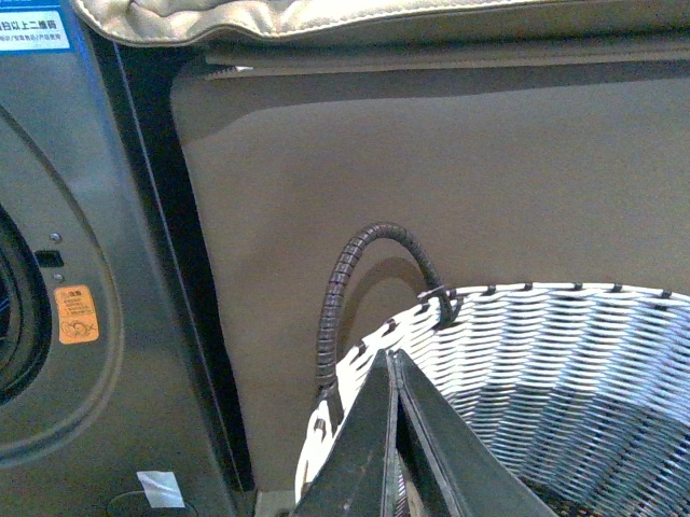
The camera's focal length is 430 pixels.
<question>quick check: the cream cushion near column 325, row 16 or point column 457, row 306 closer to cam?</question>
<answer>cream cushion near column 325, row 16</answer>
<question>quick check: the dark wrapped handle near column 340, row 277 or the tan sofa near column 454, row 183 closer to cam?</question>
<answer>dark wrapped handle</answer>
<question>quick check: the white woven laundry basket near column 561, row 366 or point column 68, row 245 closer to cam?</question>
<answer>point column 68, row 245</answer>
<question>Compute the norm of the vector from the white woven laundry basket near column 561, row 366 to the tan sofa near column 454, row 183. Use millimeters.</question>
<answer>214</answer>
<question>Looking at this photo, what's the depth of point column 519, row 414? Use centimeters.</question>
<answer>43.5</answer>
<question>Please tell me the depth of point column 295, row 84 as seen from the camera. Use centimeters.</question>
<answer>29.3</answer>
